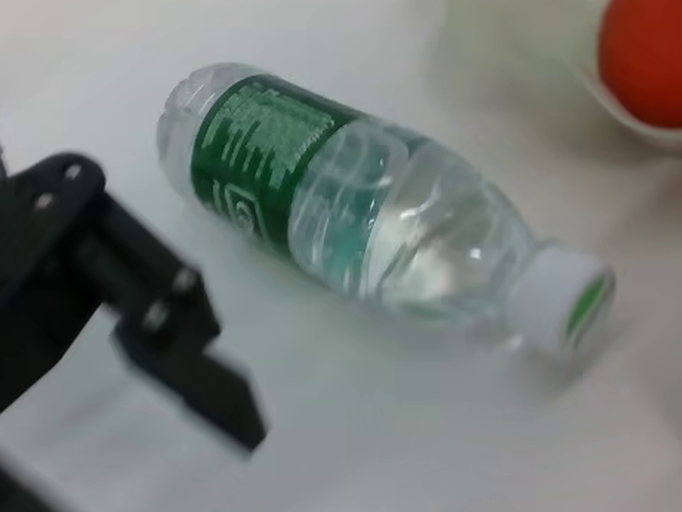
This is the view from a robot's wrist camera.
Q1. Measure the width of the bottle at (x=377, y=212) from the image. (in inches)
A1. 2.3 inches

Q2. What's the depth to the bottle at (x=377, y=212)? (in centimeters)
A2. 28.2 centimeters

